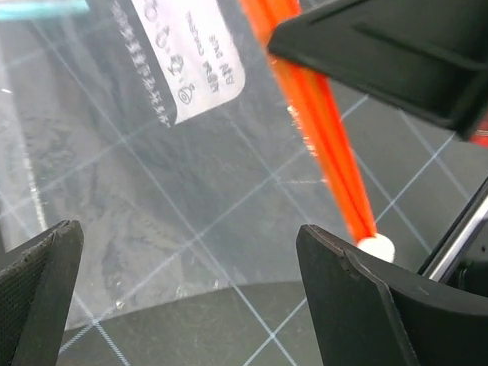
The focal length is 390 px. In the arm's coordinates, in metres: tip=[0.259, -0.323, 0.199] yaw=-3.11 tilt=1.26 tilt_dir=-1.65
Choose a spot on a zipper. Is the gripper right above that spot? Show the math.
Zipper: pixel (317, 113)
Going straight down, the gripper lands at: (119, 286)
Gap right in the picture ≈ 0.062 m
Gap up in the picture ≈ 0.061 m
Picture right, in the arm's axes = (cos(yaw), sin(yaw)) = (cos(-3.11), sin(-3.11)) = (-1.000, -0.032)
Picture up, in the arm's axes = (-sin(yaw), cos(yaw)) = (0.032, -1.000)
Move = gap right × picture right + gap up × picture up = 0.062 × (-1.000, -0.032) + 0.061 × (0.032, -1.000) = (-0.060, -0.063) m
New position = tip + move = (0.259, -0.323) + (-0.060, -0.063) = (0.199, -0.386) m
Length of the move = √((-0.060)² + (-0.063)²) = 0.087 m
Lined up (within 0.02 m)? 0.087 ≥ 0.02, so no
